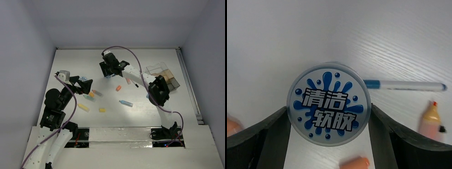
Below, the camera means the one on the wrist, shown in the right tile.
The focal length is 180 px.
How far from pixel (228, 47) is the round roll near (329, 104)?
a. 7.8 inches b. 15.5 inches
a. 7.8 inches
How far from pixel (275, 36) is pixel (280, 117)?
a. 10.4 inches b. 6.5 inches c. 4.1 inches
b. 6.5 inches
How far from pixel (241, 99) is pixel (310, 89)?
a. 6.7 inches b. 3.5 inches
a. 6.7 inches
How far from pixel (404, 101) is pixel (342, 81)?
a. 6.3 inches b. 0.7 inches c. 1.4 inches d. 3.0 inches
a. 6.3 inches
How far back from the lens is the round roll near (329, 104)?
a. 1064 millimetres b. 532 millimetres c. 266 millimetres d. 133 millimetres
d. 133 millimetres
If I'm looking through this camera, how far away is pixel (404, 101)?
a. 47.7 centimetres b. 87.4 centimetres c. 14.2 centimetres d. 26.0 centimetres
d. 26.0 centimetres
